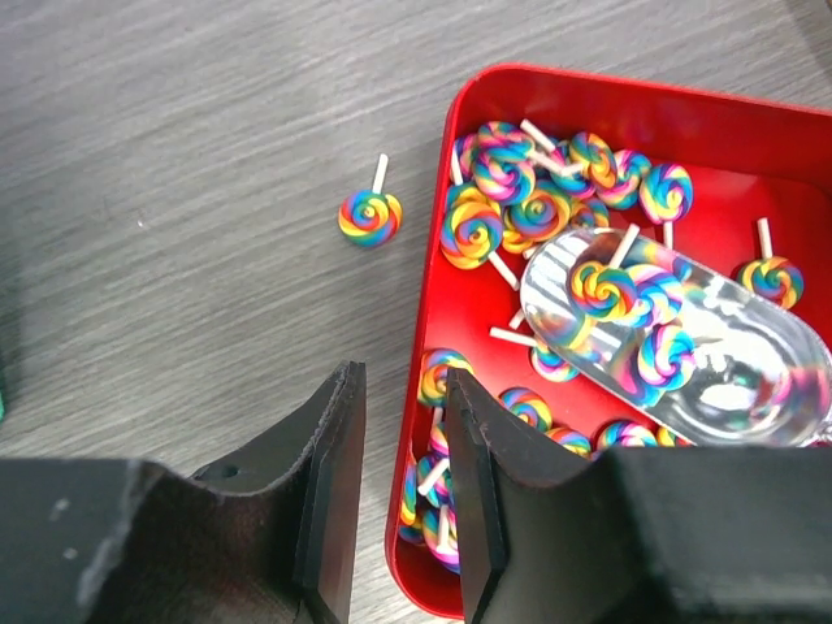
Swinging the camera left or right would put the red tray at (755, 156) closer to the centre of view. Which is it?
right

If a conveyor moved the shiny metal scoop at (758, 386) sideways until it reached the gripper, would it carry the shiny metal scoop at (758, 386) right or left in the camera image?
left

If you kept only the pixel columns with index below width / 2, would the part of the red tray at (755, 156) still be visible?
no

